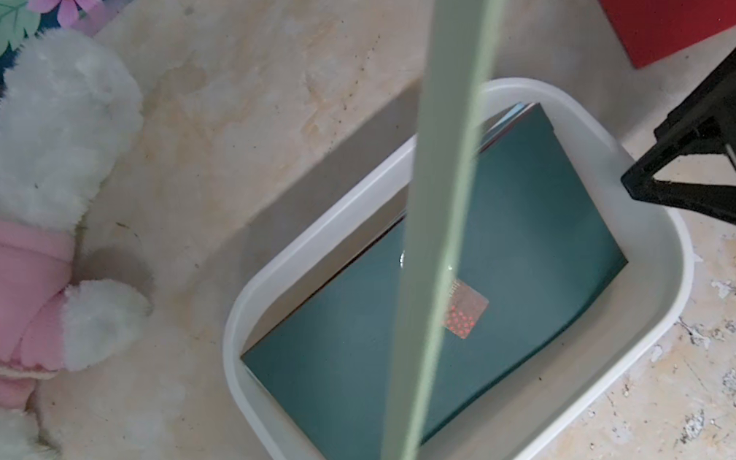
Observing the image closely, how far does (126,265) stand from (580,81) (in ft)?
1.149

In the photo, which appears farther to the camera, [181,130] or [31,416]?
[181,130]

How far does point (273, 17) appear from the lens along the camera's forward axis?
0.409 meters

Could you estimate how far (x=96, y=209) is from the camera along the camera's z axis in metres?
0.378

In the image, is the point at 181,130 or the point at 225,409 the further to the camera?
the point at 181,130

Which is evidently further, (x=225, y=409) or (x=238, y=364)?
(x=225, y=409)

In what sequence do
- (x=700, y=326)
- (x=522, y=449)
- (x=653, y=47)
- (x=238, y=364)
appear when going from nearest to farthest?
(x=522, y=449)
(x=238, y=364)
(x=700, y=326)
(x=653, y=47)

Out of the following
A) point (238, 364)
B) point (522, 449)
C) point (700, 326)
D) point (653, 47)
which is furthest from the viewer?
point (653, 47)

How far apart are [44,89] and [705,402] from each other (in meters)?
0.432

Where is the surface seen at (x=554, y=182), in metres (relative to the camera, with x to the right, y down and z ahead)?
(0.112, -0.025, 0.294)

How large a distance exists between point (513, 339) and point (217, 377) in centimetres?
19.9

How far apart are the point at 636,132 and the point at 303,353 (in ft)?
0.885

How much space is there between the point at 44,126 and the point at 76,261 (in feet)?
0.340

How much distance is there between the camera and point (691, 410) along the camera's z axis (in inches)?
11.34

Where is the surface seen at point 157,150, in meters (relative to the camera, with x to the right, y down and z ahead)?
(-0.157, -0.053, 0.386)

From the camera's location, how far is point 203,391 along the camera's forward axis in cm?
32.7

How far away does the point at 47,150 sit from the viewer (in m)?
0.306

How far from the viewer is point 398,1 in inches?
15.73

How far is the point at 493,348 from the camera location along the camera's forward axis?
0.292 metres

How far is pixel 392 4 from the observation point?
399mm

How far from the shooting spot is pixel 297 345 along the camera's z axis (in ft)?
0.918

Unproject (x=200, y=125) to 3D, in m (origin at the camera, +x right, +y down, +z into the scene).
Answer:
(-0.124, -0.070, 0.388)

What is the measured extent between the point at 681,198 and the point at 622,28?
0.619 feet
